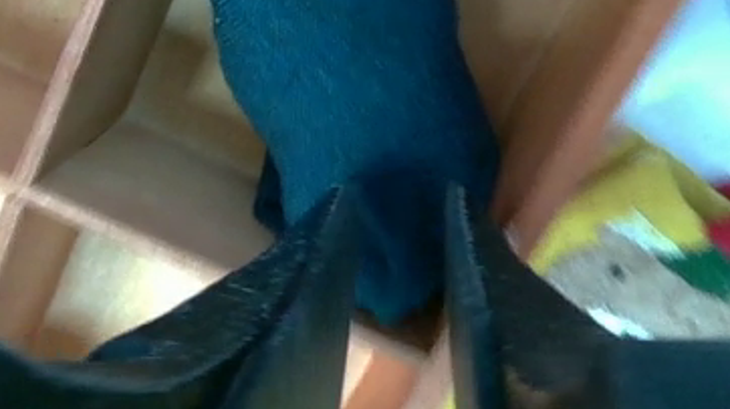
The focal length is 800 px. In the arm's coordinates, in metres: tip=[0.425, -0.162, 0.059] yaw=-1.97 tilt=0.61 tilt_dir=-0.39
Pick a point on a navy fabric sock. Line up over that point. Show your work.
Navy fabric sock: at (341, 59)
Where the gripper would land: (399, 209)
Gap right in the image ≈ -0.011 m
Gap up in the image ≈ 0.028 m
Image right, in the arm's axes = (cos(yaw), sin(yaw)) = (cos(-1.97), sin(-1.97)) = (-0.389, -0.921)
Image up, in the arm's axes = (-sin(yaw), cos(yaw)) = (0.921, -0.389)
Move = gap right · image right + gap up · image up = -0.011 · (-0.389, -0.921) + 0.028 · (0.921, -0.389) = (0.030, -0.001) m
New position = tip + move = (0.425, -0.162) + (0.030, -0.001) = (0.455, -0.163) m
Length of the move = √(0.030² + (-0.001)²) = 0.030 m
Lined up already (within 0.02 m)? 0.030 ≥ 0.02, so no
